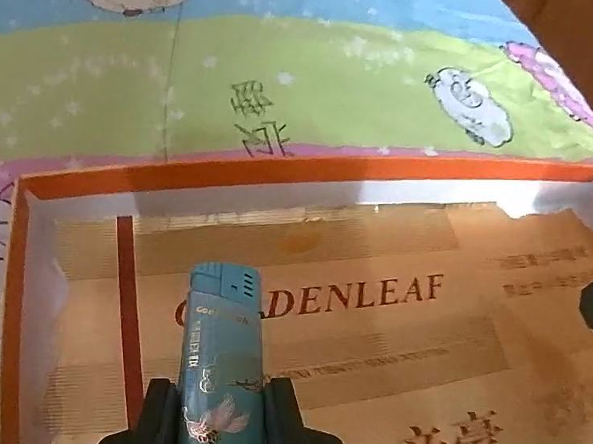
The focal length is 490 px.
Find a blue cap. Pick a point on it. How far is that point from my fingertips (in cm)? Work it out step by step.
Where the fingertips would meet: at (223, 393), depth ≈ 13.1 cm
Blue cap: at (234, 283), depth ≈ 13.7 cm
Ahead = object depth - fingertip depth = 13.7 - 13.1 = 0.6 cm
Right of the fingertips ≈ 0.3 cm
Down from the fingertips ≈ -3.0 cm
Distance = √(ahead² + right² + down²) = √(0.6² + 0.3² + (-3.0)²) = 3.1 cm
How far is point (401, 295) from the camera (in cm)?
19.4
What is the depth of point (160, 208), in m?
0.197
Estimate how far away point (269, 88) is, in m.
0.259
